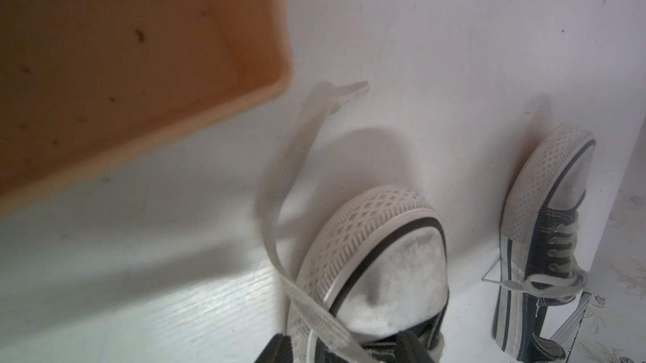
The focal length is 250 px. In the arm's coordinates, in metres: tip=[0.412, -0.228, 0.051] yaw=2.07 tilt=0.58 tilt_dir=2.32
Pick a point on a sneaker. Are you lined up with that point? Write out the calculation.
Sneaker: pixel (541, 276)
Where the gripper would land: (340, 335)
Gap right in the image ≈ 0.208 m
Gap up in the image ≈ -0.052 m, ignoring height (the point only appears above the landing spot because of the viewpoint)
Image right, in the arm's axes = (cos(yaw), sin(yaw)) = (cos(2.07), sin(2.07)) = (-0.479, 0.878)
Image up, in the arm's axes = (-sin(yaw), cos(yaw)) = (-0.878, -0.479)
Move = gap right × image right + gap up × image up = 0.208 × (-0.479, 0.878) + (-0.052) × (-0.878, -0.479) = (-0.054, 0.208) m
Goal = tip + move = (0.412, -0.228) + (-0.054, 0.208) = (0.358, -0.020) m
Length of the move = √((-0.054)² + 0.208²) = 0.215 m
Lined up (within 0.02 m)? 0.215 ≥ 0.02, so no
